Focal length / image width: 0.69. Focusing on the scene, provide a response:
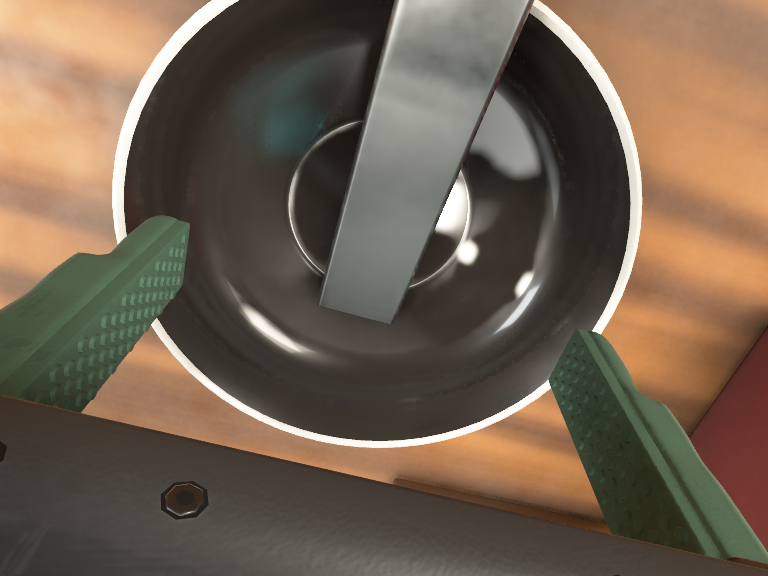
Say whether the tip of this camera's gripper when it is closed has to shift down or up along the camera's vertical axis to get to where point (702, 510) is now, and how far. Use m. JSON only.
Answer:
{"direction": "down", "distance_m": 0.035}

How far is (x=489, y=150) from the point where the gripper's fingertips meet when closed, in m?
0.090

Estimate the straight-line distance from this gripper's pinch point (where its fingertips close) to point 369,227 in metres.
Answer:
0.052

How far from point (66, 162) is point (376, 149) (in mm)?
140

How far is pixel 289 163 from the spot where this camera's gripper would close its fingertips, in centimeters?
9.0

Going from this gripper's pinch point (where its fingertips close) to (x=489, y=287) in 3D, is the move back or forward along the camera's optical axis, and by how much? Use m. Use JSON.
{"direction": "forward", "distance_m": 0.079}

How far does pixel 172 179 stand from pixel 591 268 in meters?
0.159

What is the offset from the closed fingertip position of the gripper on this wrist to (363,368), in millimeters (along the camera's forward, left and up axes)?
(92, 9, -32)

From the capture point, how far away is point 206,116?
19.2 centimetres

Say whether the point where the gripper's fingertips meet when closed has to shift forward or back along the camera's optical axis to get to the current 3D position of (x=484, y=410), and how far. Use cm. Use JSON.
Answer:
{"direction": "forward", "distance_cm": 6.8}

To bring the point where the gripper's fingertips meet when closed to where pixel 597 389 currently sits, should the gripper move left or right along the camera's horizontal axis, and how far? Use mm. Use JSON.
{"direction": "right", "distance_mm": 54}

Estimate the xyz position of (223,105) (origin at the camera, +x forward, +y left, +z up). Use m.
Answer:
(0.193, 0.058, 0.066)

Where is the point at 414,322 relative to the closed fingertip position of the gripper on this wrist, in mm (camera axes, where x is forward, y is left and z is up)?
(89, -15, -10)

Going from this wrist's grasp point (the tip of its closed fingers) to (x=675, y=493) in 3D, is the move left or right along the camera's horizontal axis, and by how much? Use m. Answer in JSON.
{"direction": "right", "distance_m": 0.056}

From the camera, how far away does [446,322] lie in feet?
0.786

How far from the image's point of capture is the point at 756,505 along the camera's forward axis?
232mm

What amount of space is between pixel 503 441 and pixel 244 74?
0.220 m

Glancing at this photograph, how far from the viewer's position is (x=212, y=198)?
0.212 m

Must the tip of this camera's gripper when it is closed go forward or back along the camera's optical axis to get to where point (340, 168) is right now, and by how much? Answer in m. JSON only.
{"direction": "forward", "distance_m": 0.063}

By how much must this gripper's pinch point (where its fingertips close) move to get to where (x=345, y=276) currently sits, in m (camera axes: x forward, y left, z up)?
(0.064, 0.015, 0.010)
